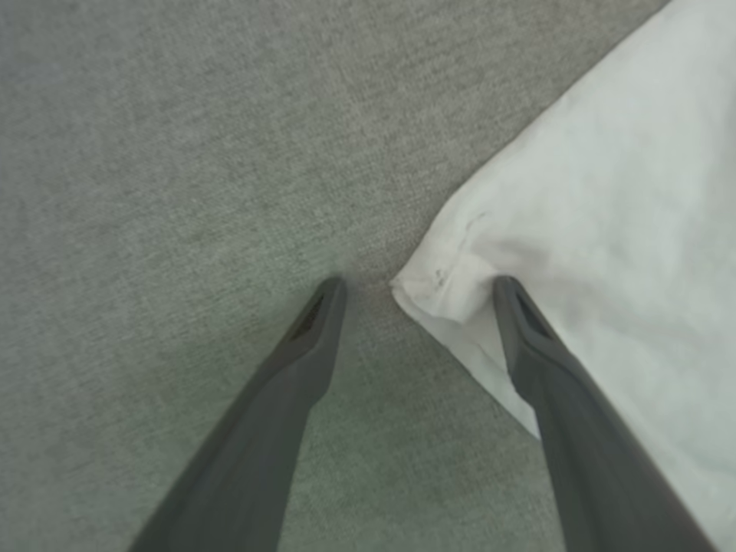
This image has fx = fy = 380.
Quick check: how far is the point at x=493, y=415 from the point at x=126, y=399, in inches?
3.9 inches

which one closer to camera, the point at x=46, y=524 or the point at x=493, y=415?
The point at x=493, y=415

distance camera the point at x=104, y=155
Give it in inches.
3.8 inches

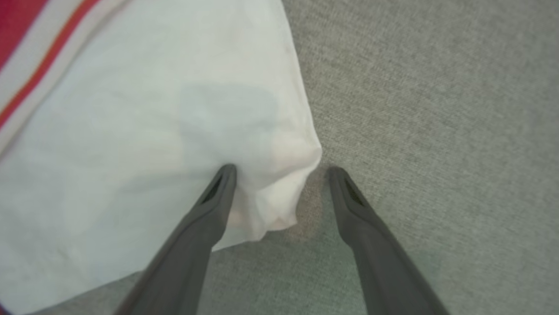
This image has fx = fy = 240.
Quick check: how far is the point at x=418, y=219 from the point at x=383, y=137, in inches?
1.6 inches

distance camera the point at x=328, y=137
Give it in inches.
3.6 inches

